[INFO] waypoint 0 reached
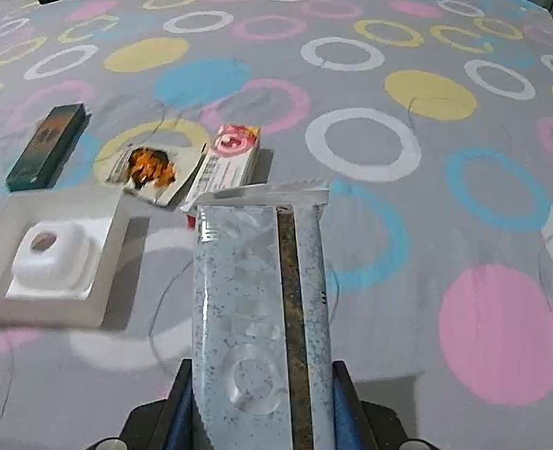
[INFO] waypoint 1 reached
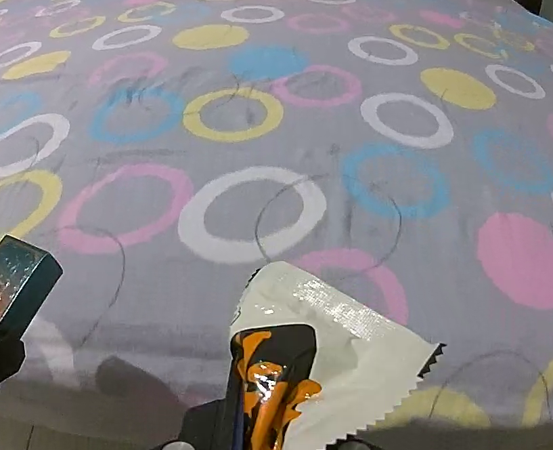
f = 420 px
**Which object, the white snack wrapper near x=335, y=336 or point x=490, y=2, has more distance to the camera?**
point x=490, y=2

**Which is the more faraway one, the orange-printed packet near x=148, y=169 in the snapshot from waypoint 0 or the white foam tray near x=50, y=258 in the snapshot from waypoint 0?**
orange-printed packet

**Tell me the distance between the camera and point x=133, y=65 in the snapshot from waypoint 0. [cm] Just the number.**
47.5

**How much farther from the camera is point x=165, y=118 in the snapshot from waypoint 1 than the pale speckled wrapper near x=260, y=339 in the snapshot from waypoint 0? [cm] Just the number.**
29.9

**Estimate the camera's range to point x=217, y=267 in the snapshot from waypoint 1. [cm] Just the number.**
27.2

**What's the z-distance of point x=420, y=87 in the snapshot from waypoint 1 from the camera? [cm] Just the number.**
49.1

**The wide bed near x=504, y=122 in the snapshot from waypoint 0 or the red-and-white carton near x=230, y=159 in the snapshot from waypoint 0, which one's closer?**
red-and-white carton

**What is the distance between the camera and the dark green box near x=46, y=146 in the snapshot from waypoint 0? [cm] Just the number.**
33.2

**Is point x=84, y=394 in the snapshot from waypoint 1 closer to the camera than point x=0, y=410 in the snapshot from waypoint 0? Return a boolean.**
False

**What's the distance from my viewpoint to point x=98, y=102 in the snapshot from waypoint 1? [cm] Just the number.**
43.0

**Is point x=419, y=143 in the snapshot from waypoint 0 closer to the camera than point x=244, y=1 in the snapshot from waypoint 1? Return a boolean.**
True

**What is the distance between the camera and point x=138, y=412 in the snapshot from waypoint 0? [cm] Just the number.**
8.8

